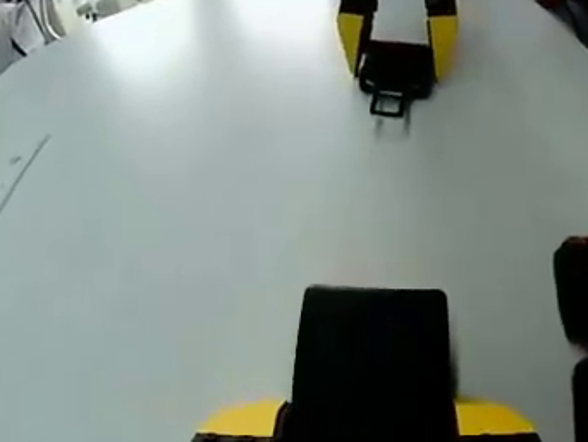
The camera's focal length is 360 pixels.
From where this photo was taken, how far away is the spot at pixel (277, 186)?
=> 19.1 cm
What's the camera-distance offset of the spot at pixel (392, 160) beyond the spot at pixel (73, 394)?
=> 5.4 cm
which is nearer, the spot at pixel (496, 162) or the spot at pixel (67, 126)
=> The spot at pixel (496, 162)
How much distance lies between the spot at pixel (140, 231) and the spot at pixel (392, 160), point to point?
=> 14.4 cm
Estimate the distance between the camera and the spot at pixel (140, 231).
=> 18.9 cm
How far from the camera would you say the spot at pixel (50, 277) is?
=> 18.1 cm
